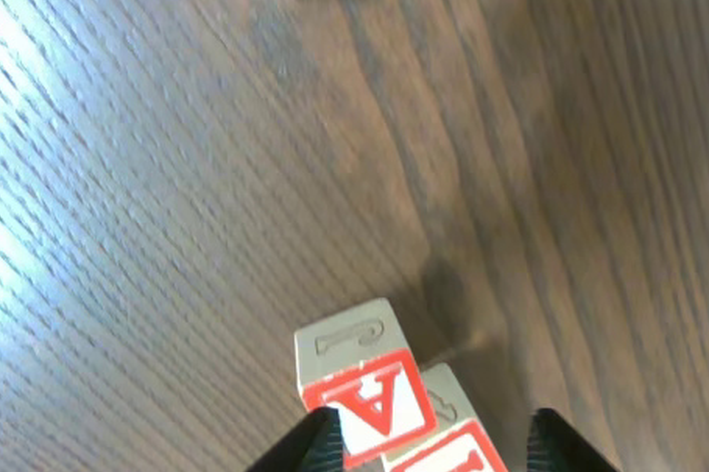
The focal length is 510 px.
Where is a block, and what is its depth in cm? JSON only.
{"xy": [356, 368], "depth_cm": 12.9}
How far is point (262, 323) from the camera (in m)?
0.148
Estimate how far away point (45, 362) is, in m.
0.135
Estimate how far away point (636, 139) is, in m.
0.160
